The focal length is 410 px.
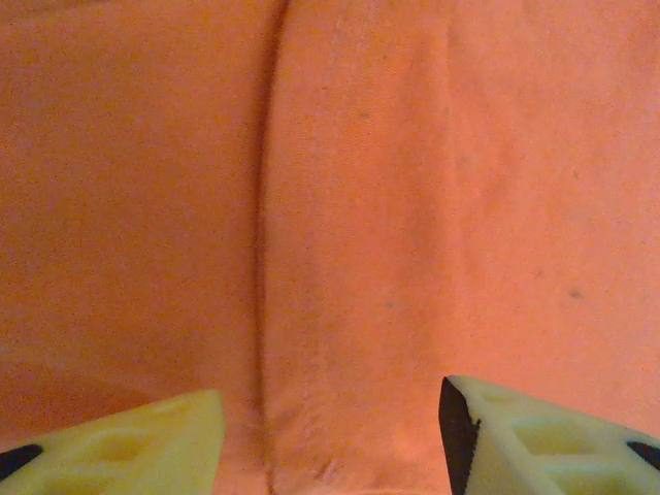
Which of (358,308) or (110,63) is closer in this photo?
(110,63)

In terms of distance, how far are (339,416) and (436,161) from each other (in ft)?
0.30

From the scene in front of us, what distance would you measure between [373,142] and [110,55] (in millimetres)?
68

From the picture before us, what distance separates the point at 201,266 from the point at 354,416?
7.7 cm

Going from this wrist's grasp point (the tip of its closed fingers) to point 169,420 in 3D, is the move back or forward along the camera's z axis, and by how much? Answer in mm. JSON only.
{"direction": "back", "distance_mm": 20}

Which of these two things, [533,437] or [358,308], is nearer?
[533,437]

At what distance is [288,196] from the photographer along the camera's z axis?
10.9cm

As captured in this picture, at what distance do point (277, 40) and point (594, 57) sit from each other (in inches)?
4.78

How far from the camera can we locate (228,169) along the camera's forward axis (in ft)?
0.33

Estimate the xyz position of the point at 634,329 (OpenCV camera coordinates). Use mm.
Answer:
(162, 42, 210)

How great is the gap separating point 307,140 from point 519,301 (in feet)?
0.37

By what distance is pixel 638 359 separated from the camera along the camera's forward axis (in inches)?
8.65

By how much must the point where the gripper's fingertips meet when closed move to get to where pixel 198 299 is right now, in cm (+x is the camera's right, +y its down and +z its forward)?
(-3.4, -2.1, 1.2)

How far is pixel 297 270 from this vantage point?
0.381ft

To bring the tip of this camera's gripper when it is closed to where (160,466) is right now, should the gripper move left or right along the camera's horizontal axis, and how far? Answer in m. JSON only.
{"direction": "left", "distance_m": 0.027}

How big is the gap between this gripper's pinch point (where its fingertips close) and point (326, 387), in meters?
0.04

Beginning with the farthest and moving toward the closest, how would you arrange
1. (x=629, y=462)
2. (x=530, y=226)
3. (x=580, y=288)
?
(x=580, y=288), (x=530, y=226), (x=629, y=462)

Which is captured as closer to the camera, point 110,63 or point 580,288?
point 110,63

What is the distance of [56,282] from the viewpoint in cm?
9.0

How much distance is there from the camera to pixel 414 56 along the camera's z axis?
0.11m

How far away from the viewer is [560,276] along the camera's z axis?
171 millimetres

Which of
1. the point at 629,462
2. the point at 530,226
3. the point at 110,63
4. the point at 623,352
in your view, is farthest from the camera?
the point at 623,352

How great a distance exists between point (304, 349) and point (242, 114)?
0.07 meters

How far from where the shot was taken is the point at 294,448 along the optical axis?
13.2cm

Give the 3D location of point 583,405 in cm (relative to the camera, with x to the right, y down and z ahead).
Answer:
(13.3, 8.1, 20.7)

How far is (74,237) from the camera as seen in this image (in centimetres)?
9.0

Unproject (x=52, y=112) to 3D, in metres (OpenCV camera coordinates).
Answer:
(-0.056, -0.028, 0.082)
